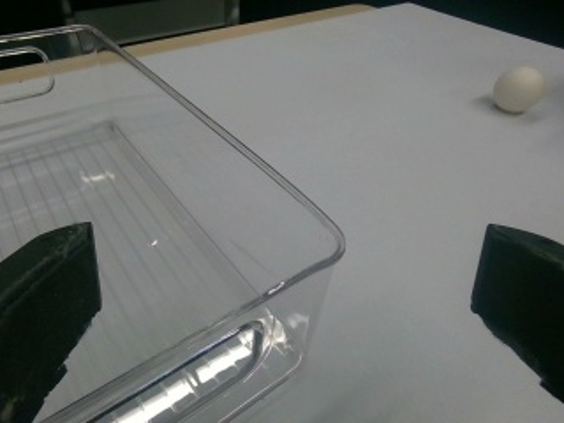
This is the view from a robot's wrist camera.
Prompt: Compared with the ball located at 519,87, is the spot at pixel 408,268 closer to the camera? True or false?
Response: True.

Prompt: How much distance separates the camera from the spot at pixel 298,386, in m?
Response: Around 0.172 m.

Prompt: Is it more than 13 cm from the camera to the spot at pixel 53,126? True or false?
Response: True.

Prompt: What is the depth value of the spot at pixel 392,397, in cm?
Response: Around 17.3 cm.

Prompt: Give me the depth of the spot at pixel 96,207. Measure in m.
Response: Around 0.242 m.

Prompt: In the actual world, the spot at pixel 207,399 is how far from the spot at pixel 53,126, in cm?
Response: Around 26.8 cm.

